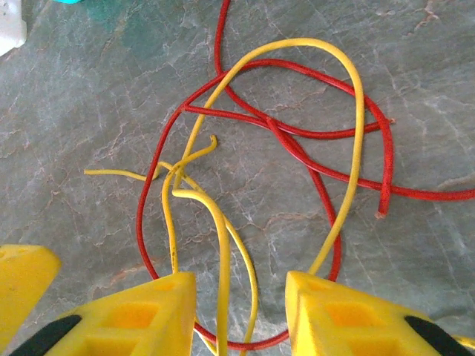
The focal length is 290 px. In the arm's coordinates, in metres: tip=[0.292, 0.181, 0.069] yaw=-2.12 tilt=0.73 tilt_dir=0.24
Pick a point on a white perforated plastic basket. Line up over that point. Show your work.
White perforated plastic basket: pixel (15, 30)
Going straight down, the gripper lands at: (301, 253)
Offset right in the picture ≈ -0.267 m
Offset up in the picture ≈ 0.178 m
Picture right, in the arm's axes = (cos(yaw), sin(yaw)) = (cos(-2.12), sin(-2.12)) = (-0.522, -0.853)
Picture up, in the arm's axes = (-sin(yaw), cos(yaw)) = (0.853, -0.522)
Move = offset right × picture right + offset up × picture up = -0.267 × (-0.522, -0.853) + 0.178 × (0.853, -0.522) = (0.291, 0.135) m
Target = tip + move = (0.292, 0.181) + (0.291, 0.135) = (0.583, 0.316) m
Length of the move = √(0.291² + 0.135²) = 0.321 m
Lined up before moving (within 0.02 m)? 0.321 ≥ 0.02, so no
